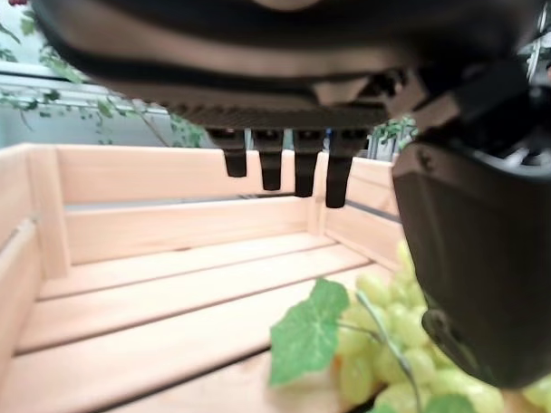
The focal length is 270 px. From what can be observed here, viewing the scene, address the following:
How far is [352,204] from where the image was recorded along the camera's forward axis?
1.229ft

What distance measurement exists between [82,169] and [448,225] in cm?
34.6

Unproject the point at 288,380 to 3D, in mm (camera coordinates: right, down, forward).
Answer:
(8, 103, 162)

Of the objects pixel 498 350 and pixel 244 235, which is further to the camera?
pixel 244 235

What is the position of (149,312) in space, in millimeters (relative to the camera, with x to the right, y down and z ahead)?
(-107, 90, 238)

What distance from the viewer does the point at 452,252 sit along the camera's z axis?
67 millimetres

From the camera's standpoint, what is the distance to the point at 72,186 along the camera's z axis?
11.87 inches

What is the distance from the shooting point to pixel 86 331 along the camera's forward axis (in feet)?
0.694

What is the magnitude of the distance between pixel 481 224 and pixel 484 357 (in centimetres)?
3.7

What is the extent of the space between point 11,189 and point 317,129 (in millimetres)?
261

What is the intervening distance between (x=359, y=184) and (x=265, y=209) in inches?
5.51

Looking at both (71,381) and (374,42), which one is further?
(71,381)

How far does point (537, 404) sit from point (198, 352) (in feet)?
0.686

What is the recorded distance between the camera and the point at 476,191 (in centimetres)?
5.9

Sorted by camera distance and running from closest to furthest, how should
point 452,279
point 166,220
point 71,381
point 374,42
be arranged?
point 374,42 → point 452,279 → point 71,381 → point 166,220

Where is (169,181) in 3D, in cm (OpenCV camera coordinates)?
(-13.1, -3.1, 34.7)

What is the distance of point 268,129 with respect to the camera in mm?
80

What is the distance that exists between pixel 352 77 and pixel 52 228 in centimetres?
33.6

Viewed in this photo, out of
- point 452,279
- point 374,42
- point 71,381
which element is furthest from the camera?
point 71,381

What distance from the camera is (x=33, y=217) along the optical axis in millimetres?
264

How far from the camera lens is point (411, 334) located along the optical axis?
0.498ft

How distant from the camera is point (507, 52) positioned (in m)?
0.051

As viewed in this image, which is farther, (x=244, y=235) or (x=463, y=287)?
(x=244, y=235)
